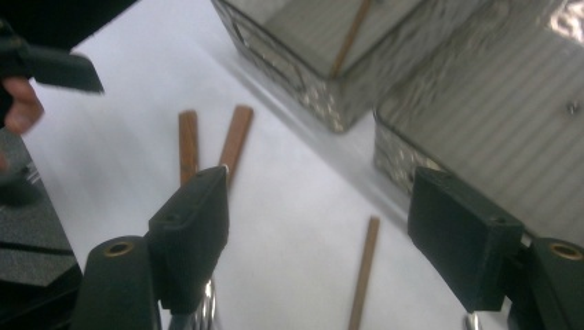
The camera is separated from the spot at pixel (x=222, y=54) by three hundred five millimetres.
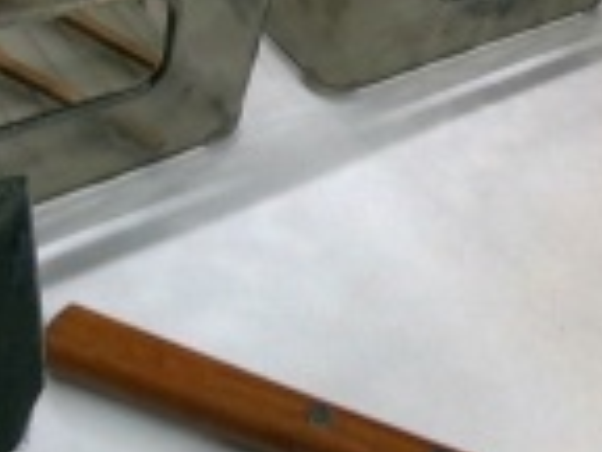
The camera is separated from the spot at pixel (x=56, y=332) by one hundred ninety-seven millimetres.
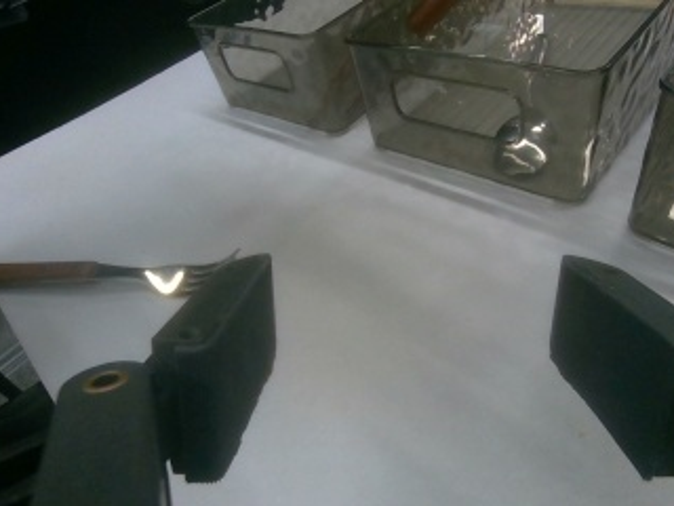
The camera is separated from the spot at pixel (x=281, y=95) by three hundred fifty-nine millimetres.
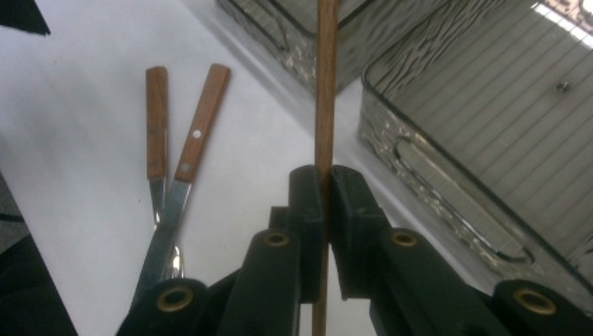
The camera is separated from the spot at pixel (x=495, y=220) by one hundred thirty-eight millimetres.
